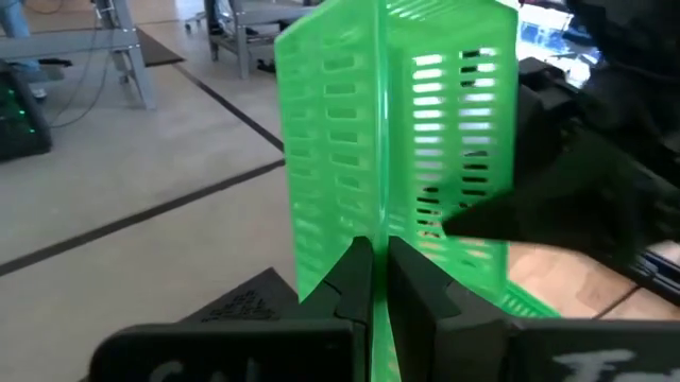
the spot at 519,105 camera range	0.19 m
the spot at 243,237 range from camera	1.66 m
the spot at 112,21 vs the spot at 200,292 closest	the spot at 200,292
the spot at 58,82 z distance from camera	2.67 m
